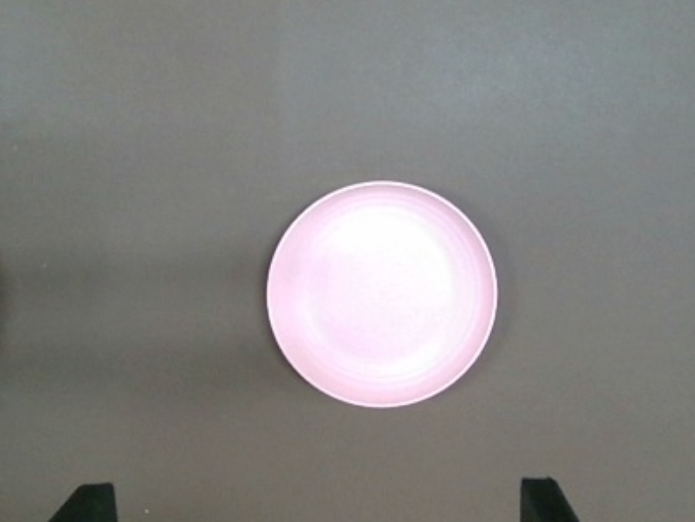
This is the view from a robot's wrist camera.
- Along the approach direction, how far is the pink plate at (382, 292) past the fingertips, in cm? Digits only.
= 43.7
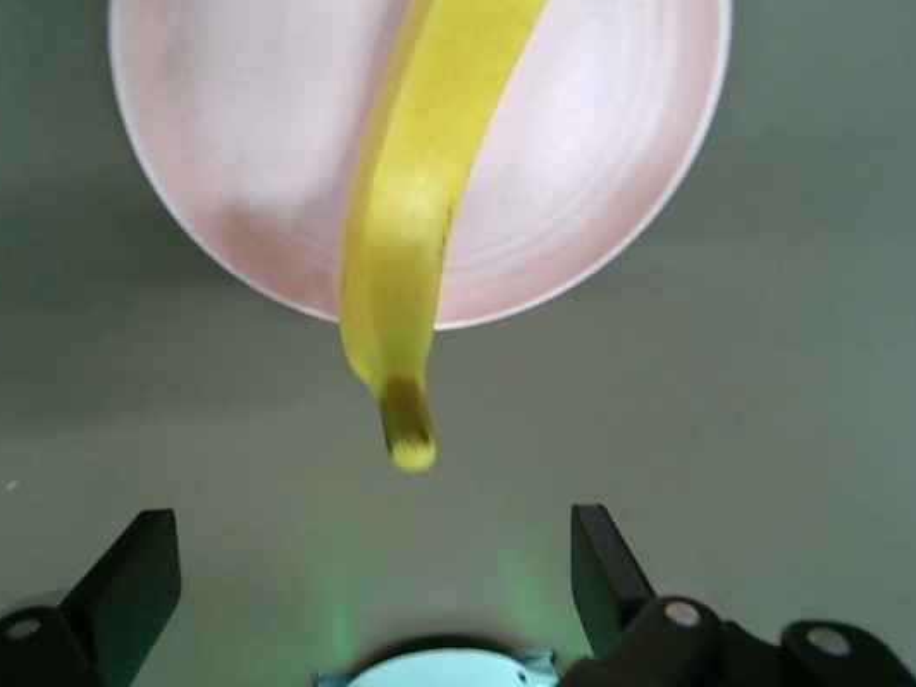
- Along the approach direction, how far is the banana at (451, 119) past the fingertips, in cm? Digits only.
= 5.9
